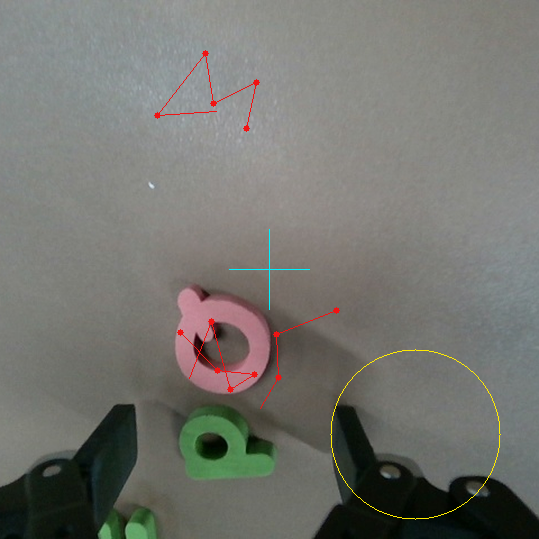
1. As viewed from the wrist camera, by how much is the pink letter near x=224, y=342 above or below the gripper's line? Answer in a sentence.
Viewed through the wrist-mounted camera, the pink letter near x=224, y=342 is displaced vertically from the gripper's boresight by 3.9 cm up.
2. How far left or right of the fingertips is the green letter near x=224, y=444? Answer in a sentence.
Seen from the wrist camera, the green letter near x=224, y=444 is offset from the fingertips by 0.3 cm left.
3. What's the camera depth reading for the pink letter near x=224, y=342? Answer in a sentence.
The picture puts the pink letter near x=224, y=342 at a depth of 15.3 cm.
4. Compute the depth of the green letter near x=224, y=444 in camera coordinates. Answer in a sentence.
The picture puts the green letter near x=224, y=444 at a depth of 16.0 cm.
